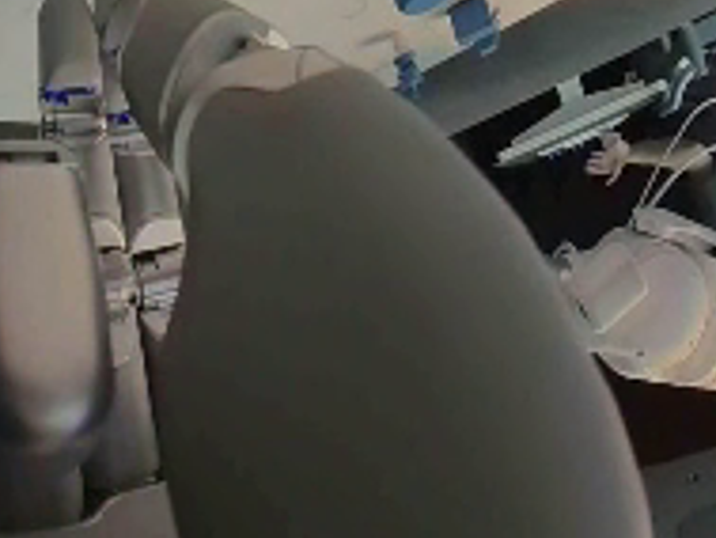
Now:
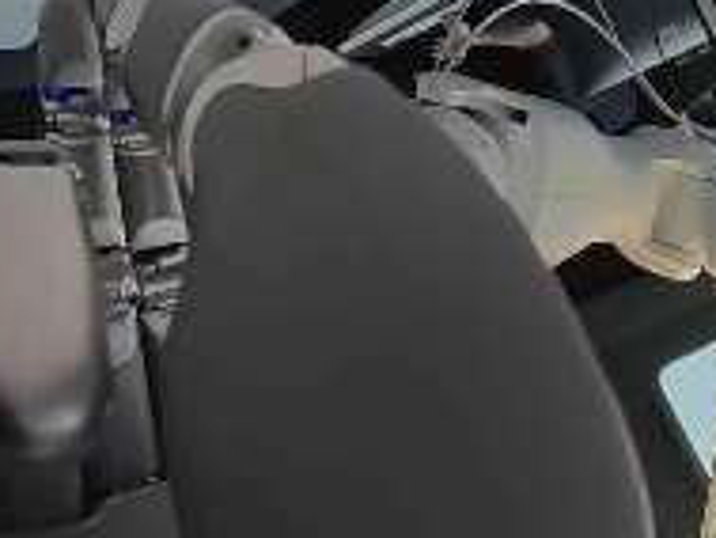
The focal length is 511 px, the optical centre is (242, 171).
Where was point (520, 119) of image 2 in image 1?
out of view
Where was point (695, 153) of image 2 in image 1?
out of view
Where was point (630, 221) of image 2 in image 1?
out of view
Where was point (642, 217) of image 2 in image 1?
out of view
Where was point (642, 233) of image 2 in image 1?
out of view
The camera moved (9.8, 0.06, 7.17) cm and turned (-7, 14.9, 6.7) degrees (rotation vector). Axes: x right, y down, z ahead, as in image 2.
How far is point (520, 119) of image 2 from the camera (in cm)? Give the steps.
Match in image 1: out of view, so can't triangulate
Depth ≈ 32.4 cm
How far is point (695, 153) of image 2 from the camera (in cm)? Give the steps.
Match in image 1: out of view, so can't triangulate
Depth ≈ 35.5 cm
